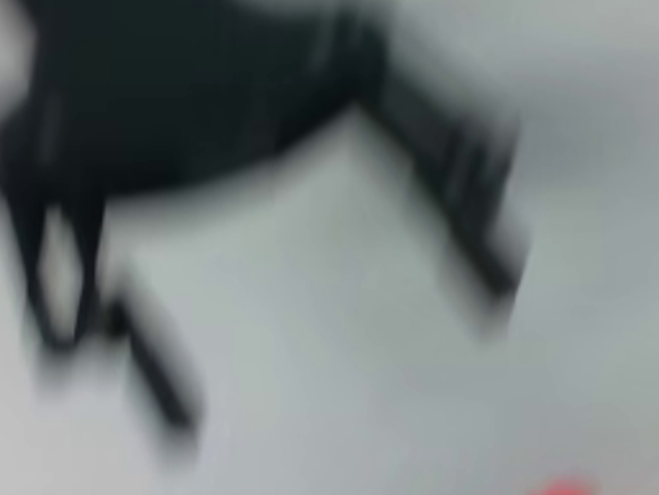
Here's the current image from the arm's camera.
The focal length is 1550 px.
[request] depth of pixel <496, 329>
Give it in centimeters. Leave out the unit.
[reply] 45.2
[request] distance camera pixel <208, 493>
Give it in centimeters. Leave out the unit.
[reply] 44.3
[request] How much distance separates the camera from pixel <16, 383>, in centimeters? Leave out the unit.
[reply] 48.7
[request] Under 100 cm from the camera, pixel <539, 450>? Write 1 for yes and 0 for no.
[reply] 1
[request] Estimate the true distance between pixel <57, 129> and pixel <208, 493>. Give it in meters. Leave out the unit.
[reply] 0.150
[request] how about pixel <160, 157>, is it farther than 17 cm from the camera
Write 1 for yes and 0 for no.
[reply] 1
